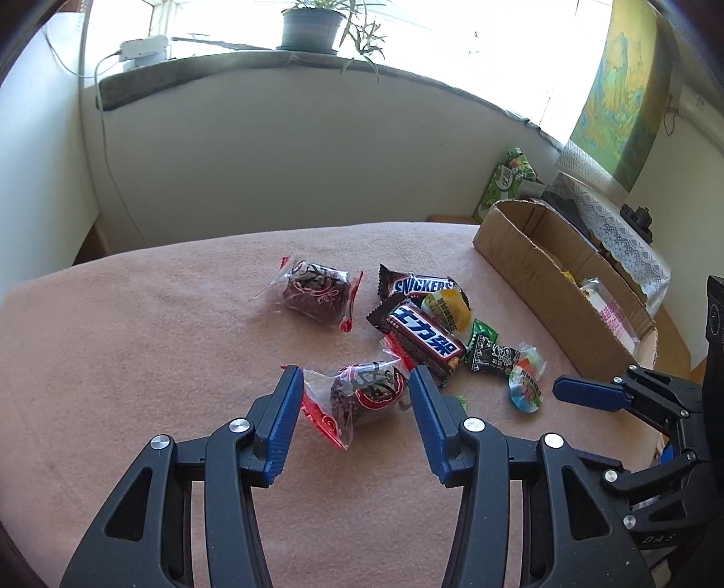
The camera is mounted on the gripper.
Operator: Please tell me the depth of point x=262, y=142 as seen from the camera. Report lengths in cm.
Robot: 50.1 cm
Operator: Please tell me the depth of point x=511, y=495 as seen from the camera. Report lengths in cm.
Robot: 12.9 cm
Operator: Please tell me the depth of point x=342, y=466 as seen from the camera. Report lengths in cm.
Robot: 13.6 cm
